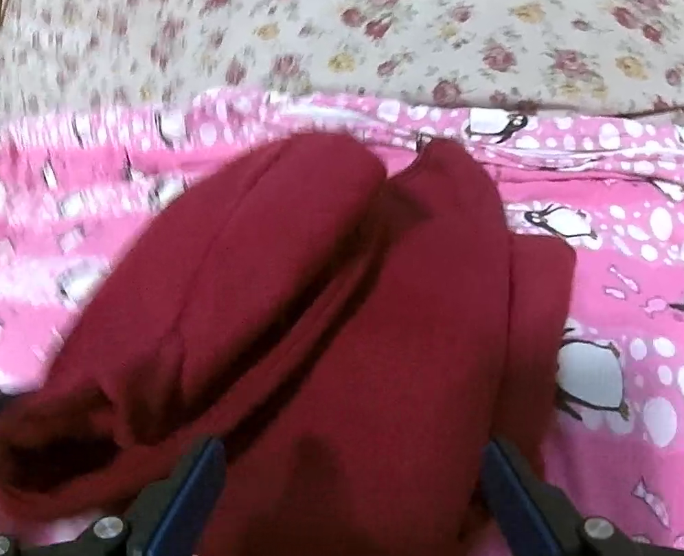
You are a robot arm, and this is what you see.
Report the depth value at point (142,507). 71 mm
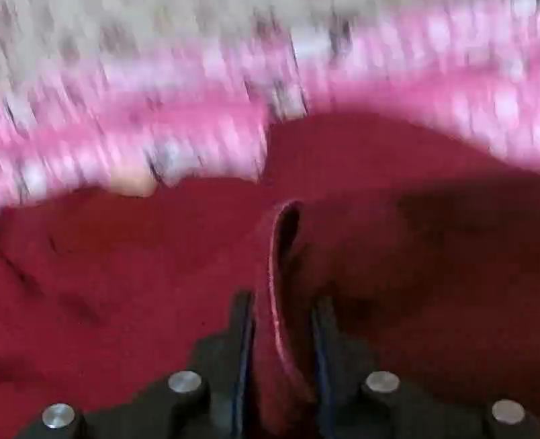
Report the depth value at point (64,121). 376 mm
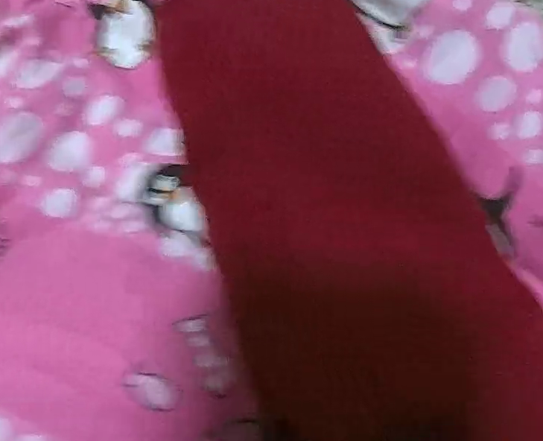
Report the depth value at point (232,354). 123 mm
